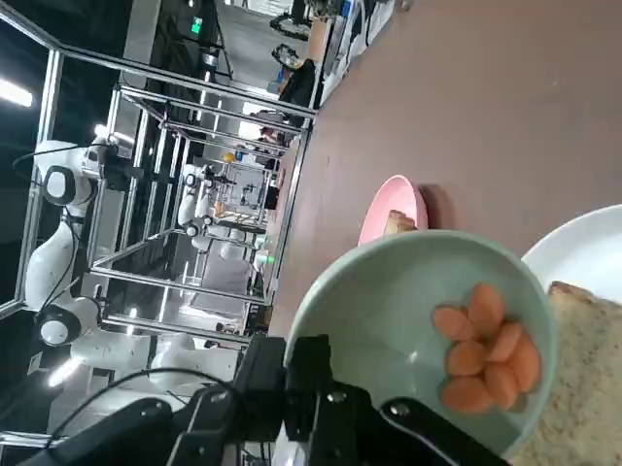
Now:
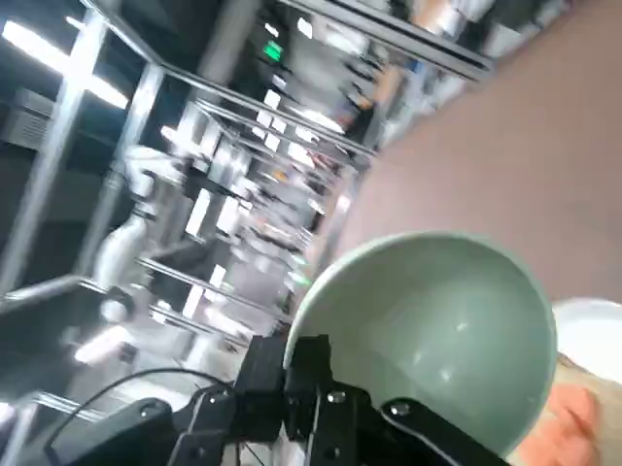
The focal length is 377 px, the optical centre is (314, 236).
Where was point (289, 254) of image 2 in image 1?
[251, 236]
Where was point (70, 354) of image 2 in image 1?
[40, 382]
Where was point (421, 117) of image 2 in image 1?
[354, 58]
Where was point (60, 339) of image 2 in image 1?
[28, 367]
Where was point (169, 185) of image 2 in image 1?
[86, 179]
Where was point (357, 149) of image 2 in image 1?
[297, 112]
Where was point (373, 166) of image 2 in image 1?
[315, 126]
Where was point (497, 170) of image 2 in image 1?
[445, 85]
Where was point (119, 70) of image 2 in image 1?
[21, 66]
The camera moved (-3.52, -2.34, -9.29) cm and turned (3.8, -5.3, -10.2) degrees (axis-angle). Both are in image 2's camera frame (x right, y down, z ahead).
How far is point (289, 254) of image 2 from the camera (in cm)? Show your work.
Match in image 1: (251, 236)
Lens distortion: small
Corrected for the turn = (251, 236) rotated by (-3.8, 5.3, 10.2) degrees = (285, 253)
Parallax in x = 285 − 289 = -4 px, too small to triangulate
Estimated depth ≈ 394.2 cm
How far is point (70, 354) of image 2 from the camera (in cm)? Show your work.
Match in image 1: (40, 382)
Lens distortion: small
Corrected for the turn = (40, 382) rotated by (-3.8, 5.3, 10.2) degrees = (62, 355)
Parallax in x = 62 − 70 = -8 px, too small to triangulate
Estimated depth ≈ 461.0 cm
